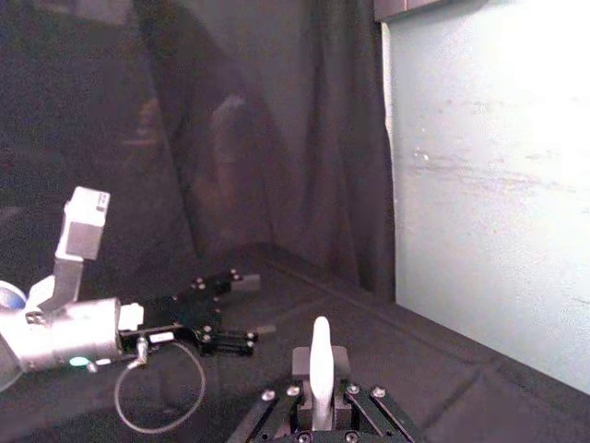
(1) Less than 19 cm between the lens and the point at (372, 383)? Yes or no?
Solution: No.
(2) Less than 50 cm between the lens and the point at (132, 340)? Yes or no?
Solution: Yes.
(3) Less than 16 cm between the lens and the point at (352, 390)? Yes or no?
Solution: Yes.
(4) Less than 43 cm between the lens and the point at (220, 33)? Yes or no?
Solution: No.
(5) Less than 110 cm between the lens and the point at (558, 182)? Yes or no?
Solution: Yes.
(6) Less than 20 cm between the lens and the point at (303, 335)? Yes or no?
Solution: No.
